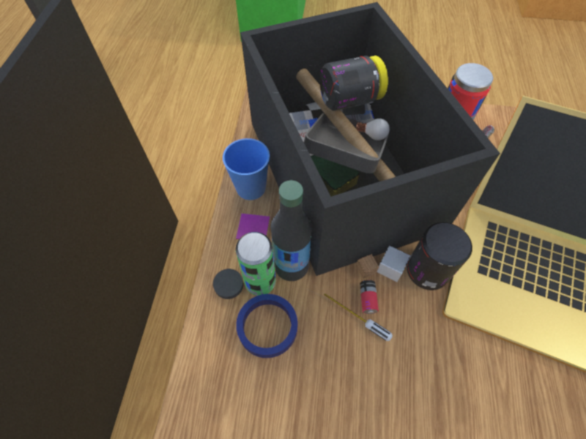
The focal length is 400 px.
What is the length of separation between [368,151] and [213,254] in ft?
1.07

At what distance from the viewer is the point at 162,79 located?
6.634 ft

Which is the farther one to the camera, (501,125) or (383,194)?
(501,125)

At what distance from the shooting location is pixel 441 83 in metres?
0.62

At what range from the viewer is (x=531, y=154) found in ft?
2.25

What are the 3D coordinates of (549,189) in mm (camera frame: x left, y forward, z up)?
(-445, 697, 52)

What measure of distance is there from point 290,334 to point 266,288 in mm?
82

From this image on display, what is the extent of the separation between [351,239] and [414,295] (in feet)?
0.53

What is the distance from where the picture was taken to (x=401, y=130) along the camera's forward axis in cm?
76.2

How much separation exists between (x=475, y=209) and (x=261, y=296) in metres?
0.43

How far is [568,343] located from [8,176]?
974 mm

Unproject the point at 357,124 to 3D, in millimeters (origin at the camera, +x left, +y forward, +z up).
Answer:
(-114, 713, 169)

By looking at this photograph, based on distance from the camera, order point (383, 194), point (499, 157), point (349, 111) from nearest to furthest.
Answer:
point (383, 194) → point (499, 157) → point (349, 111)

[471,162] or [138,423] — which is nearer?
[471,162]

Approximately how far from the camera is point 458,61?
6.854ft

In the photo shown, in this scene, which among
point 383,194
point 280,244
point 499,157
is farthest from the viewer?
point 499,157

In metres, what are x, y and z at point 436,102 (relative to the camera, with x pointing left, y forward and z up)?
(-0.226, 0.628, 0.184)

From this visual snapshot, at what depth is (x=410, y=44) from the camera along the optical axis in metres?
0.67

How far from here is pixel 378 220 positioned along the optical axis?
59.2 cm

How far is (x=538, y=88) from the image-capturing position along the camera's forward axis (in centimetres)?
198.5

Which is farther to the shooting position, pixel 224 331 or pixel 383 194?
pixel 224 331

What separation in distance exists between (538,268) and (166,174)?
1.44 meters

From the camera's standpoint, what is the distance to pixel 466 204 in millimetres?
768
